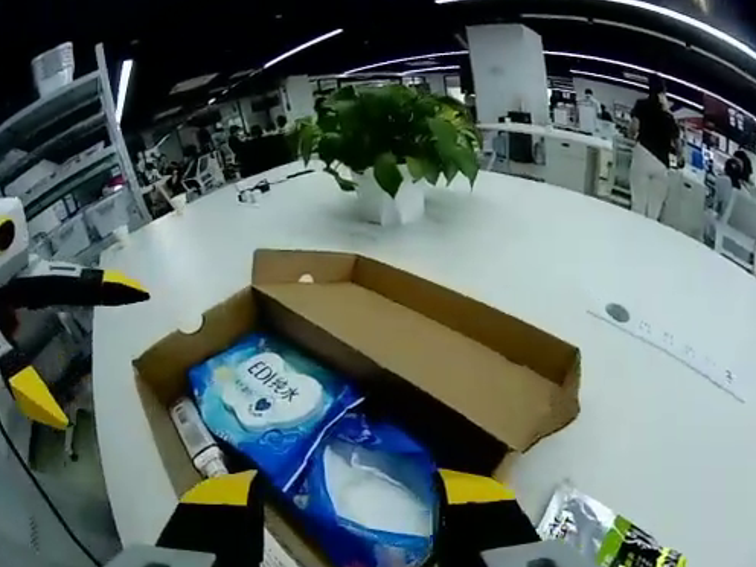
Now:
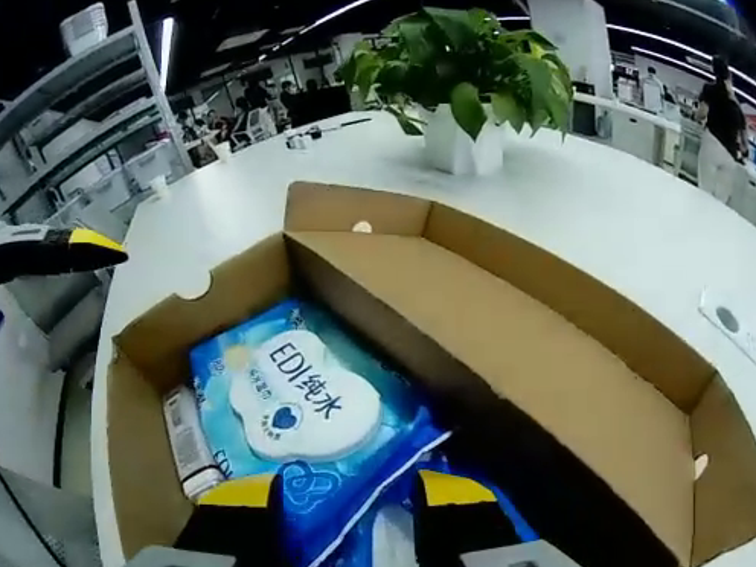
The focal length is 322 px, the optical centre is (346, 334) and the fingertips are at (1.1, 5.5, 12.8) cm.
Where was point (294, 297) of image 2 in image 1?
[260, 331]
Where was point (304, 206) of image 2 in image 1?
[265, 267]
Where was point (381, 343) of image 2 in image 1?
[321, 355]
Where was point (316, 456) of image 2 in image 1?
[285, 423]
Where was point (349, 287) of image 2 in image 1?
[299, 321]
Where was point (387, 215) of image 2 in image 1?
[325, 268]
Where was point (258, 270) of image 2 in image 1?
[235, 312]
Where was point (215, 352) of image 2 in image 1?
[207, 371]
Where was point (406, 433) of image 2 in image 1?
[337, 402]
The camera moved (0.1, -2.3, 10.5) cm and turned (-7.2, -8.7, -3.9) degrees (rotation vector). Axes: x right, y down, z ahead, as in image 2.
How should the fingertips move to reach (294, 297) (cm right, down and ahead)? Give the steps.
Match in image 1: (260, 331)
Lens distortion: too large to triangulate
Estimated depth ≈ 25.0 cm
Right of the camera = (x - centre x) × depth / focal length = (294 - 346) × 25.0 / 322 = -4.0 cm
Down from the camera = (y - centre y) × depth / focal length = (297 - 334) × 25.0 / 322 = -2.9 cm
From the fingertips = (right, down, depth) - fingertips = (-4.0, -2.9, 25.0) - (1.1, 5.5, 12.8) = (-5.1, -8.4, 12.2) cm
Between the fingers? no
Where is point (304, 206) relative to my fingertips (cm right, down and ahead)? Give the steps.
Match in image 1: (265, 267)
Lens distortion: too large to triangulate
Estimated depth ≈ 22.7 cm
Right of the camera ≈ -3.2 cm
Down from the camera ≈ -9.6 cm
From the fingertips = (right, down, depth) - fingertips = (-3.2, -9.6, 22.7) - (1.1, 5.5, 12.8) = (-4.3, -15.1, 9.9) cm
Between the fingers? no
